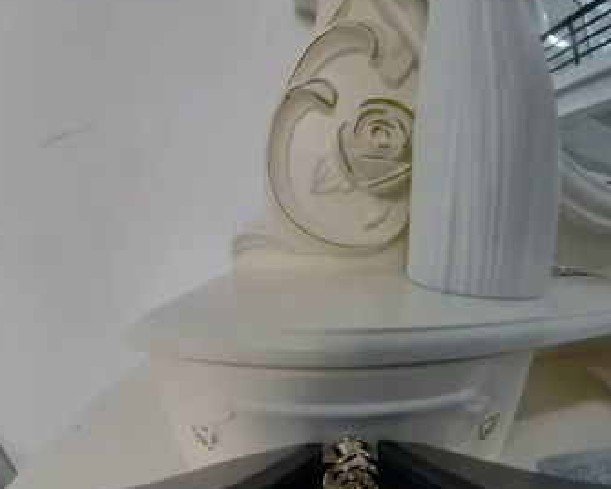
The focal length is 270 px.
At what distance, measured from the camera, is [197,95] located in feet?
0.729

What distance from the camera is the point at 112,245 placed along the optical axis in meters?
0.242

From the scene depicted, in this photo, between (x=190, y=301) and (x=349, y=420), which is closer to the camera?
(x=349, y=420)

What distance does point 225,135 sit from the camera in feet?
0.725

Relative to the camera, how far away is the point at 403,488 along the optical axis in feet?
0.199

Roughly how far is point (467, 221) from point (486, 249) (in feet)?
0.053

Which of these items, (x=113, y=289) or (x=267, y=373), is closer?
(x=267, y=373)

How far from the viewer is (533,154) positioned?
0.111 meters

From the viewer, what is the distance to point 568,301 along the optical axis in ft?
0.361

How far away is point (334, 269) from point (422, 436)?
0.144 meters

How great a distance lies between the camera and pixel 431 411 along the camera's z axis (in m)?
0.086

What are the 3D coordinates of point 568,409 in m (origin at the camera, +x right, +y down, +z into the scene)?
(0.190, 0.110, 0.119)

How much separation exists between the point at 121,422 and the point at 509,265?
0.874ft

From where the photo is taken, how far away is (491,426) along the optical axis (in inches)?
3.44

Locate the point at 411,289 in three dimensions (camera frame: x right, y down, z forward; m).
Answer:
(0.056, 0.023, 0.139)

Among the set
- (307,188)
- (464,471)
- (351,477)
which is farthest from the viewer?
(307,188)

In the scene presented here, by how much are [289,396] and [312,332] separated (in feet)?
0.084

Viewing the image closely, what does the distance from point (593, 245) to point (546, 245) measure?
0.176 m

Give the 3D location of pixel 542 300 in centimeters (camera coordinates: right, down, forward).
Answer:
(12.6, 2.3, 11.3)

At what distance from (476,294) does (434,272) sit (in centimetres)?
2.6

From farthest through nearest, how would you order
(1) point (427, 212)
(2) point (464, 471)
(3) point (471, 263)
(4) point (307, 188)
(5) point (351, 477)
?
(4) point (307, 188) > (1) point (427, 212) > (3) point (471, 263) > (5) point (351, 477) > (2) point (464, 471)

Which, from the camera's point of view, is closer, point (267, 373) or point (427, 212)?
point (267, 373)

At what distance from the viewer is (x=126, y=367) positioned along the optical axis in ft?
0.805
